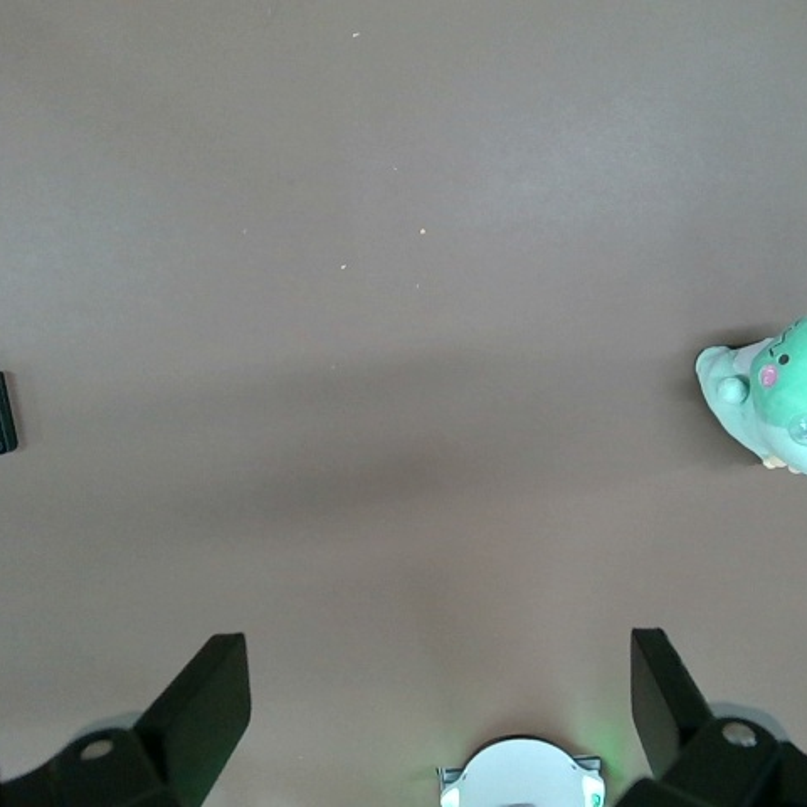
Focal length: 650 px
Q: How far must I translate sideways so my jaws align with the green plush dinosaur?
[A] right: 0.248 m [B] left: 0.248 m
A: A
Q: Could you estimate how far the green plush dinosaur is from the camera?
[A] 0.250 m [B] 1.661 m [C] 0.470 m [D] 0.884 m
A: C
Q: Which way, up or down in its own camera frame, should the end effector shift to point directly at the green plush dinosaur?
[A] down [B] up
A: B
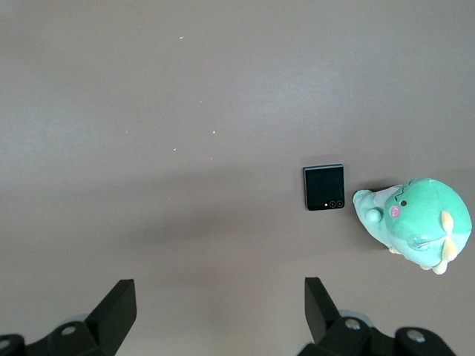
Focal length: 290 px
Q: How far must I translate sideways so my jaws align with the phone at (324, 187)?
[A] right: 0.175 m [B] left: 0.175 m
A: A
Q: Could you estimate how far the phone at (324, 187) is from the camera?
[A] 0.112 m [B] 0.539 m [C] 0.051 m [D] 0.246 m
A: B
